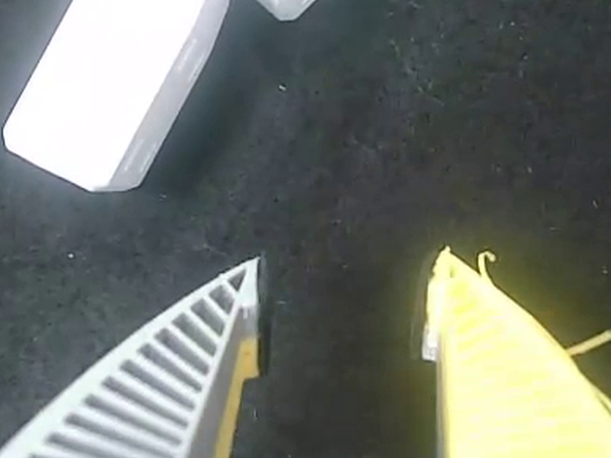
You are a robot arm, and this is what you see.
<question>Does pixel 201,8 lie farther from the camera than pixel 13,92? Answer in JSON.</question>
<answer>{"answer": false}</answer>
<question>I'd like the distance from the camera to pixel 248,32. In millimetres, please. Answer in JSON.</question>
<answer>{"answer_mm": 162}</answer>
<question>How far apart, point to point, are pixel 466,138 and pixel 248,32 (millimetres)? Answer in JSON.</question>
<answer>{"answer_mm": 55}</answer>
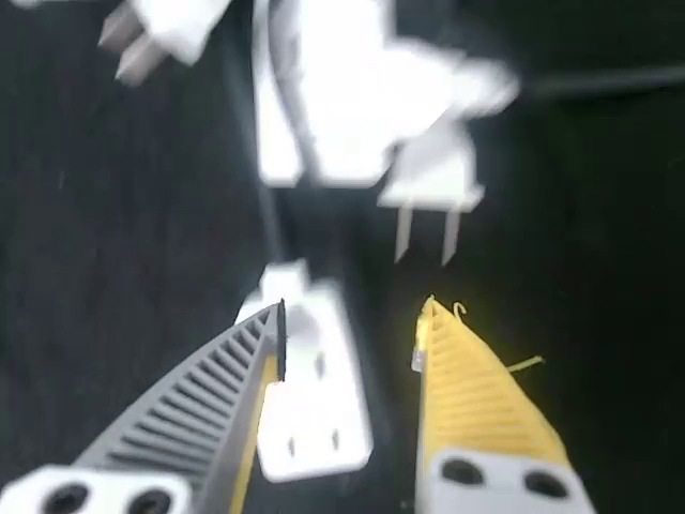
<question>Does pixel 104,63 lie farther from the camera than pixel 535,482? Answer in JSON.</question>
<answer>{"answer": true}</answer>
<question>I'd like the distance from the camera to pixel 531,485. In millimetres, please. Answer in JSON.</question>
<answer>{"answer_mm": 75}</answer>
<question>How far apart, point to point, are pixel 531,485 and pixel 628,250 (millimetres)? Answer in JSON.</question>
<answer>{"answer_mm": 93}</answer>
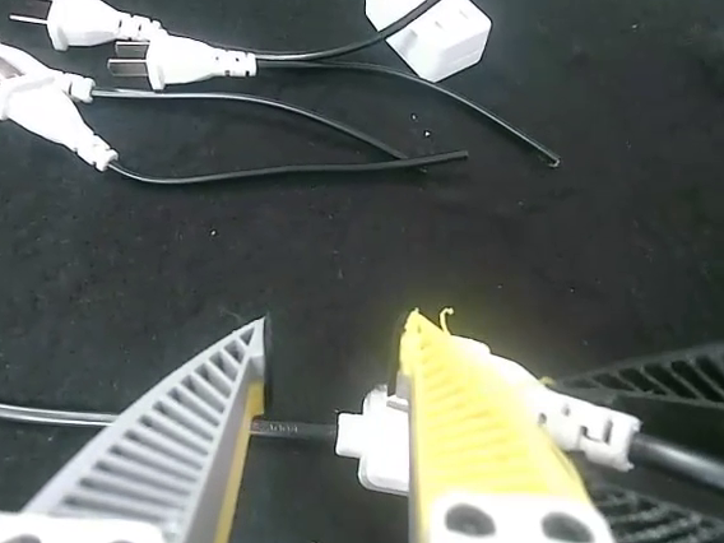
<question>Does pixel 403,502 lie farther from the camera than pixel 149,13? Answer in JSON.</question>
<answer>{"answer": false}</answer>
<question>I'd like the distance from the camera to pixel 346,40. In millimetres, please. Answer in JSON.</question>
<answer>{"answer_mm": 241}</answer>
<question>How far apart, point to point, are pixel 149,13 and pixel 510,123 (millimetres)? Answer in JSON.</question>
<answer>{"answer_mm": 154}</answer>
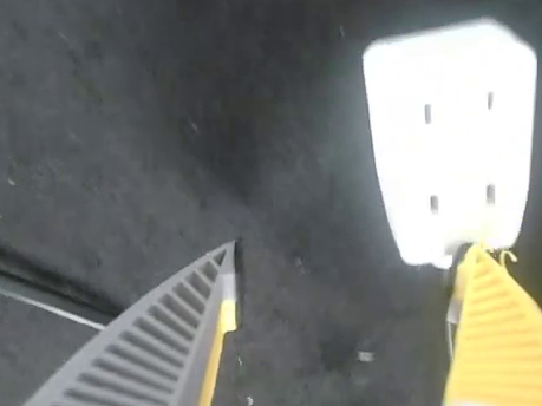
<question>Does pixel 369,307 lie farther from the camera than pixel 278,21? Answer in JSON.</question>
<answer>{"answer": true}</answer>
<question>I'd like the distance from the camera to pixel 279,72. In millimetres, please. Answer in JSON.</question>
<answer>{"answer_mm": 117}</answer>
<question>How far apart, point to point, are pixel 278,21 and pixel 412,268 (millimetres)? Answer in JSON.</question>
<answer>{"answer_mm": 72}</answer>
